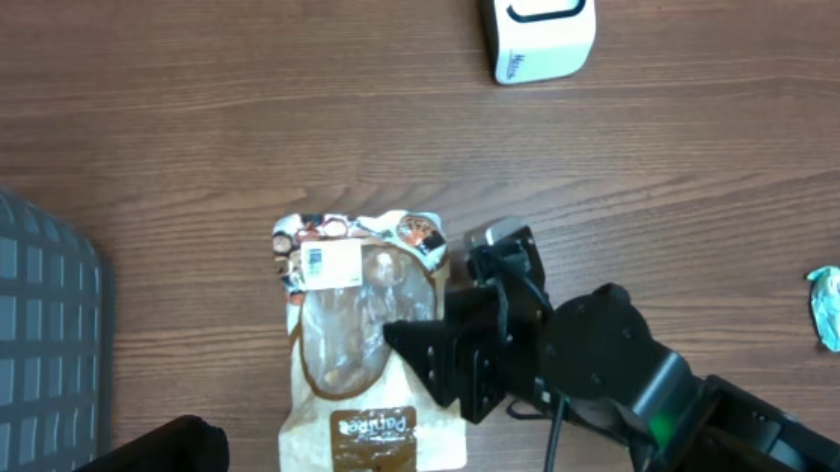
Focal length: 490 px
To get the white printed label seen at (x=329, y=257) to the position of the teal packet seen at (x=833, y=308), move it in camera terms 46.0 cm right, 4.7 cm down and 3.6 cm forward.
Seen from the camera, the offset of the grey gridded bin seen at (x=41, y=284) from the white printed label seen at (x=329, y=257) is 16.3 cm left, 2.1 cm down and 10.1 cm back.
